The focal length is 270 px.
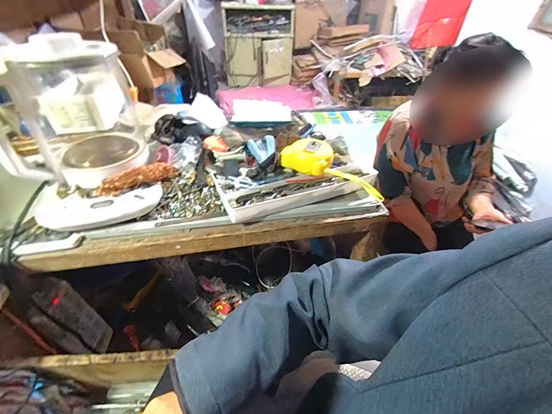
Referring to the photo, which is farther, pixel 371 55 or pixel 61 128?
pixel 371 55

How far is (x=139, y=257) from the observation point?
0.409 metres

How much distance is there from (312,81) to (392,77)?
2.100ft

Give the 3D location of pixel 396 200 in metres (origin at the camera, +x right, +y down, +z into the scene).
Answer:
(0.469, -0.026, 1.064)

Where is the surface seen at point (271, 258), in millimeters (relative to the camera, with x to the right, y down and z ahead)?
(-11, 143, 757)

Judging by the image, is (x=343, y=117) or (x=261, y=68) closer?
(x=343, y=117)

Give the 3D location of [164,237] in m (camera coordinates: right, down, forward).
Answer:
(-0.166, 0.045, 0.406)

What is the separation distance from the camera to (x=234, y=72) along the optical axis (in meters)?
2.512

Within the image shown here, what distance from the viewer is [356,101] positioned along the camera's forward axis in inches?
86.84

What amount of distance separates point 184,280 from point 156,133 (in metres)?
0.375

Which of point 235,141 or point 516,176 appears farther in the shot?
point 516,176

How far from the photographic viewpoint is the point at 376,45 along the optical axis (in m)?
2.019

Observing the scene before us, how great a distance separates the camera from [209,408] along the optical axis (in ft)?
0.877

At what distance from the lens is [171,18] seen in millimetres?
1855

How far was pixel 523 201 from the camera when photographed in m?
1.535

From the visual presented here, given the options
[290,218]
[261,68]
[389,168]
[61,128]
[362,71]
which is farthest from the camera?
[261,68]

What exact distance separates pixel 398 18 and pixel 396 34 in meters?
0.117

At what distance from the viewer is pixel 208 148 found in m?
0.491

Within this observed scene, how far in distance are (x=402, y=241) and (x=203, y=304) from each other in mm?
835

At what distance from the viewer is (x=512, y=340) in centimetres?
16.2

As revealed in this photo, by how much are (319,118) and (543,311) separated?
1.878 m

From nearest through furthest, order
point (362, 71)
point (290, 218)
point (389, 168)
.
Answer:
point (290, 218) < point (389, 168) < point (362, 71)

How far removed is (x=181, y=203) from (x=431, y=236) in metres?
1.031
